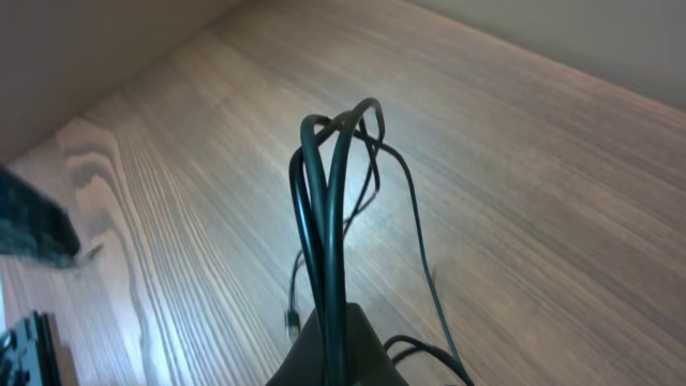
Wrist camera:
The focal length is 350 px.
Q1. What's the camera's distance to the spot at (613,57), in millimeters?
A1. 416 millimetres.

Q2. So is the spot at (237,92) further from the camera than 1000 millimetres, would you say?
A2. No.

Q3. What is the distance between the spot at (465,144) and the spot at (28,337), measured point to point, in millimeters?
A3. 596 millimetres.

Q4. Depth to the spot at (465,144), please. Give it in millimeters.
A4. 434 millimetres.

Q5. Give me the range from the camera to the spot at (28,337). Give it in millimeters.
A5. 430 millimetres.

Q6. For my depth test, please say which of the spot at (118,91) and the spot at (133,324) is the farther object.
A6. The spot at (118,91).

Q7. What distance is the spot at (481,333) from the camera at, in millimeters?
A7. 323 millimetres.

